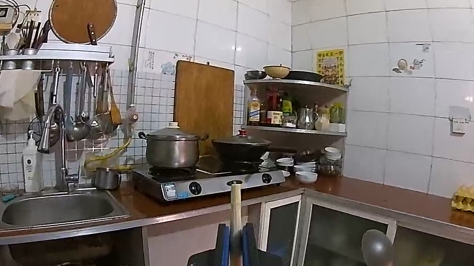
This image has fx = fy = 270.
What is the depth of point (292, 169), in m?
1.874
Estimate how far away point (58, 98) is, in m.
1.036
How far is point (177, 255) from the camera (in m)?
1.023
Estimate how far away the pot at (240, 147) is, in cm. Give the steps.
Real size ≈ 28.7 cm
Opposite edges: (213, 144), (267, 147)
Size in the image = √((267 − 213)² + (147 − 144)²) = 54 px
Distance from the camera = focal length × real size ÷ size in the image = 270 × 28.7 ÷ 54 = 143.5 cm
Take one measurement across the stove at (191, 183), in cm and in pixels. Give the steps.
Real size ≈ 75.5 cm
Opposite edges: (133, 185), (283, 182)
Size in the image = √((283 − 133)² + (185 − 182)²) = 150 px
